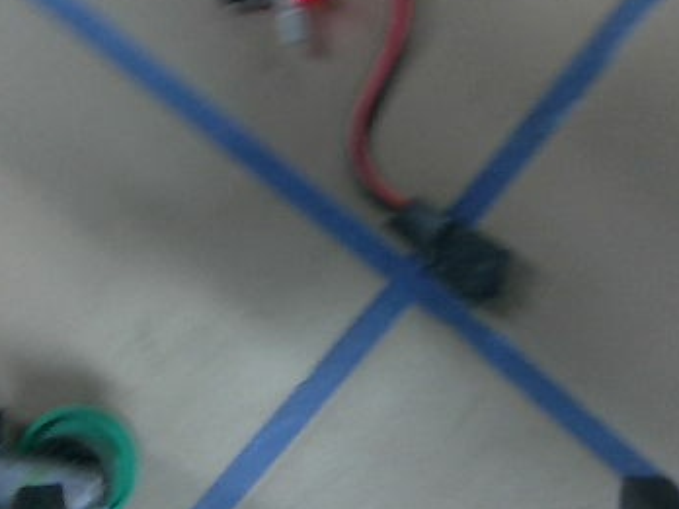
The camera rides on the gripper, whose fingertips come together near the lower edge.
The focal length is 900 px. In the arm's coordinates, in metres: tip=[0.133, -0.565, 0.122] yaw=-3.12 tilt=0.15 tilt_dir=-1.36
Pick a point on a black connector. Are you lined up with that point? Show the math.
Black connector: at (469, 262)
Going straight down, the gripper lands at: (320, 373)
Error right in the image ≈ 0.046 m
Error up in the image ≈ 0.035 m
Image right, in the arm's axes = (cos(yaw), sin(yaw)) = (cos(-3.12), sin(-3.12)) = (-1.000, -0.022)
Image up, in the arm's axes = (-sin(yaw), cos(yaw)) = (0.022, -1.000)
Move = error right * image right + error up * image up = 0.046 * (-1.000, -0.022) + 0.035 * (0.022, -1.000) = (-0.045, -0.036) m
Goal = tip + move = (0.133, -0.565) + (-0.045, -0.036) = (0.088, -0.601) m
Distance to move = sqrt((-0.045)^2 + (-0.036)^2) = 0.058 m
Lined up (within 0.02 m)? 0.058 >= 0.02, so no
